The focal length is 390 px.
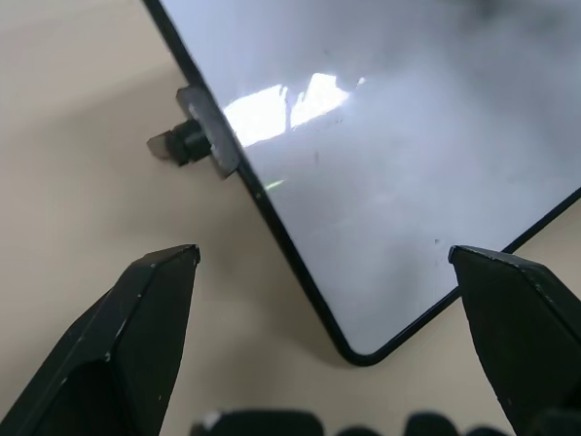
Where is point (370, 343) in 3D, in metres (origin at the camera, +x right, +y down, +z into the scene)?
(0.027, 0.043, 0.130)

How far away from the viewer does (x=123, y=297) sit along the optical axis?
0.068 m

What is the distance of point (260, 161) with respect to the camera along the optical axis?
128 mm

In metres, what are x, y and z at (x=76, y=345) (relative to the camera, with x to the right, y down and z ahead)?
(-0.034, 0.020, 0.060)

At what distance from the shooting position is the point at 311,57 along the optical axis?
135mm

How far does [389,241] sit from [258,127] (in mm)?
61

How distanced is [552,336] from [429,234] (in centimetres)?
7.8

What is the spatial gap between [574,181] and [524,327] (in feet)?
0.415

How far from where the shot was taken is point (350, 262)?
0.433ft

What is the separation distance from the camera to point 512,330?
76mm

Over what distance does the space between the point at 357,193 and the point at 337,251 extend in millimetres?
22

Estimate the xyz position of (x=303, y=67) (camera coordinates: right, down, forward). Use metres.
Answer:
(0.004, -0.052, 0.134)

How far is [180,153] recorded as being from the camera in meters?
0.123

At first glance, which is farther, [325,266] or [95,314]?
[325,266]

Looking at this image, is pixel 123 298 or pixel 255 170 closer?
pixel 123 298

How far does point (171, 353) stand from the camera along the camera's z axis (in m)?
0.082

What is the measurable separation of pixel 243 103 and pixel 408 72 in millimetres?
65

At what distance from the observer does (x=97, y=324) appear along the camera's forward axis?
63 mm

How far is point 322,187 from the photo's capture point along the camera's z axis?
13.2 cm

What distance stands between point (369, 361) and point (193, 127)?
3.83 inches
